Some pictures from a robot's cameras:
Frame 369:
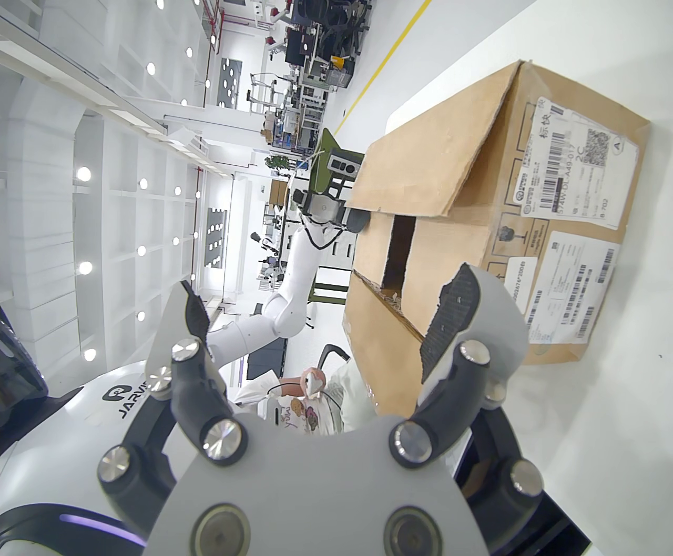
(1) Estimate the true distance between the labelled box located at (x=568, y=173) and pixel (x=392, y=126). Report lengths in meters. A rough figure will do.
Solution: approximately 0.6 metres
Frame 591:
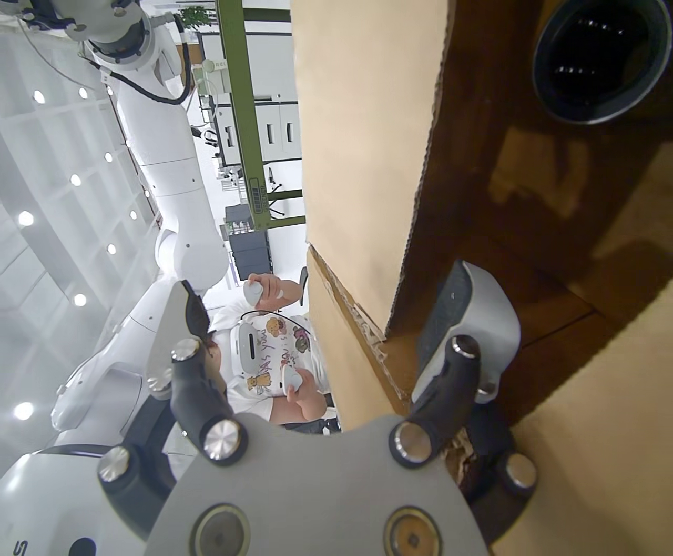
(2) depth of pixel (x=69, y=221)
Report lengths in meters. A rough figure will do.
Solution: approximately 4.2 metres
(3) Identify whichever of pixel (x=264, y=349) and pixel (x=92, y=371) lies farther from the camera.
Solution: pixel (x=264, y=349)
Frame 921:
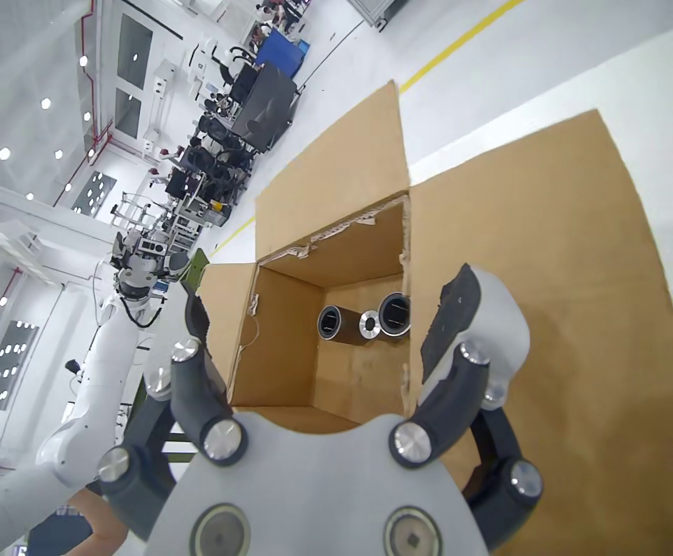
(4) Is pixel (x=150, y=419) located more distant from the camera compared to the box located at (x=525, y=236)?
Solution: no
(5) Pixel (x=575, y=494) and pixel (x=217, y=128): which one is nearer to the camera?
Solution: pixel (x=575, y=494)
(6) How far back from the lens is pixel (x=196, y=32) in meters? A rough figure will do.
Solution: approximately 4.8 metres
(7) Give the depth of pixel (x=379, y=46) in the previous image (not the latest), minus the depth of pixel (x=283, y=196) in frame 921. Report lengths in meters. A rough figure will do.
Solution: -0.3 metres
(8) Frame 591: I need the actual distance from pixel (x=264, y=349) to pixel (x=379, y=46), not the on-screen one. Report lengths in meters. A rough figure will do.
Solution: approximately 0.8 metres
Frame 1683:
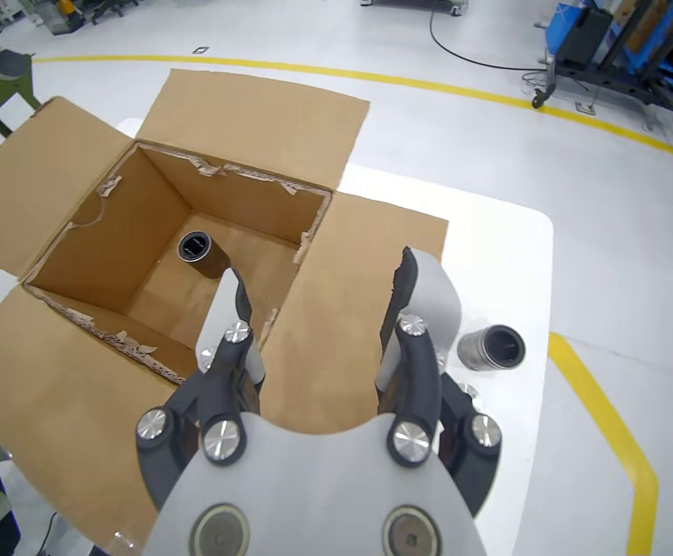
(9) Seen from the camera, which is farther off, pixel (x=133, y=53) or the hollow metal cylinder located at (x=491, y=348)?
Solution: pixel (x=133, y=53)
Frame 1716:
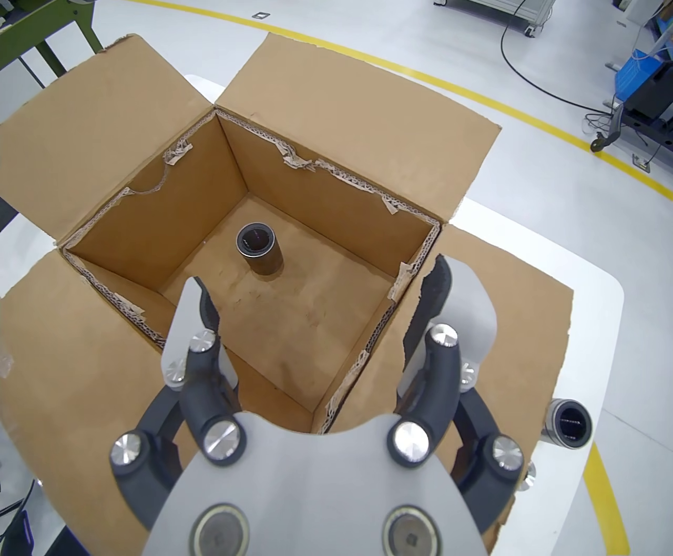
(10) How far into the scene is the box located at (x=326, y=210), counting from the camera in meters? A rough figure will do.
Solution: approximately 0.3 metres
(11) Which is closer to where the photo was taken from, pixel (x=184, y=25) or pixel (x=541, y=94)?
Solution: pixel (x=541, y=94)
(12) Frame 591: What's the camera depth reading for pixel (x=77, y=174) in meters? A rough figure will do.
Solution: approximately 4.4 metres
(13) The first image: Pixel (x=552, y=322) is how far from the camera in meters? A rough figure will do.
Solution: approximately 0.2 metres
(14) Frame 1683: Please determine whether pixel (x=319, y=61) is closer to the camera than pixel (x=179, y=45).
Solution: yes
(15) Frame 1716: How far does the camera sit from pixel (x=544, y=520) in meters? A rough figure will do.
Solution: approximately 0.3 metres
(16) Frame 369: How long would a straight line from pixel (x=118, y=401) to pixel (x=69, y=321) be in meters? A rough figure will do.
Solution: approximately 5.5 metres
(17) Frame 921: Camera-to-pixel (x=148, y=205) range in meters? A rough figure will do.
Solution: approximately 5.6 metres
